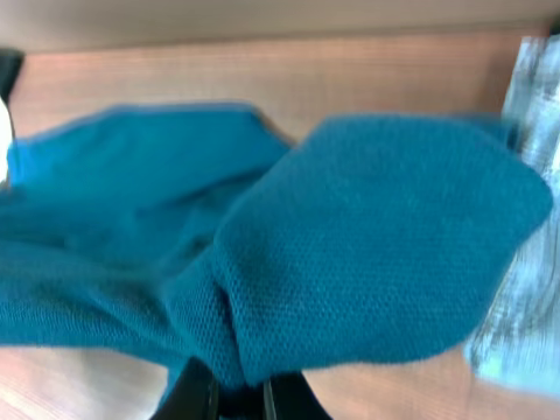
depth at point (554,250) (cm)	28
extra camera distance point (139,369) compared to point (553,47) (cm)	11
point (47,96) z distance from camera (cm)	57
